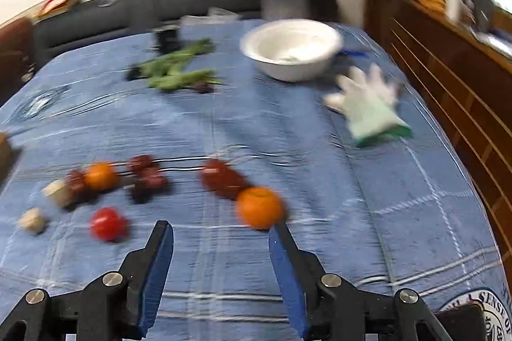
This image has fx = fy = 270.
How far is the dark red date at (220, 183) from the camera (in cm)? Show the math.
Physical size ≈ 2.8 cm
Edges: (213, 193), (232, 168)
Apparent size = √((232 - 213)² + (193 - 168)²) = 31 px
Depth = focal length · physical size / apparent size = 270 · 2.8 / 31 = 24.4 cm
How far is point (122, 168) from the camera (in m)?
0.29
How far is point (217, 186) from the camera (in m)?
0.23
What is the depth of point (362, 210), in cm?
18.6
